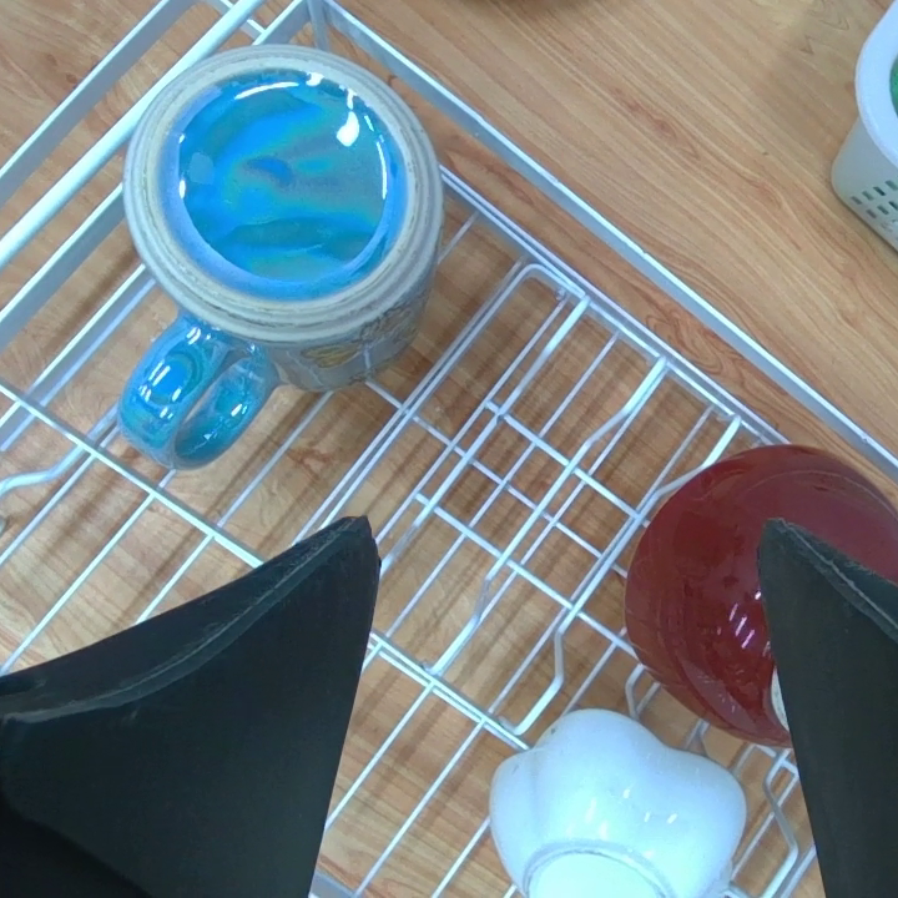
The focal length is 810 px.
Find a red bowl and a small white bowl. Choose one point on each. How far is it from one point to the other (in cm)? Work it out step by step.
Red bowl: at (695, 609), depth ≈ 27.8 cm
Small white bowl: at (616, 808), depth ≈ 27.3 cm
Gap in the image plane ≈ 7.3 cm
Depth gap = 27.8 − 27.3 = 0.5 cm
Distance = √(gap in the image plane² + depth gap²) = √(7.3² + 0.5²) = 7.3 cm
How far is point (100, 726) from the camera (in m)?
0.065
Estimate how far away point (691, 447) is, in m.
0.402
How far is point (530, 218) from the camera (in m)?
0.392
